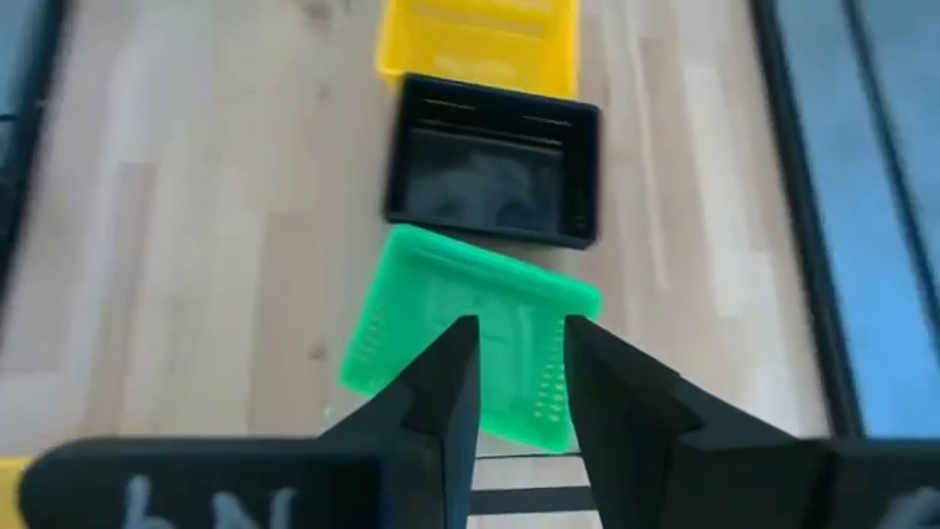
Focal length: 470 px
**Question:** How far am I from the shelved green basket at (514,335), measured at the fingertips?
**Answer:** 0.257m

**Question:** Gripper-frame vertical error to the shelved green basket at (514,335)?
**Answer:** 0.126m down

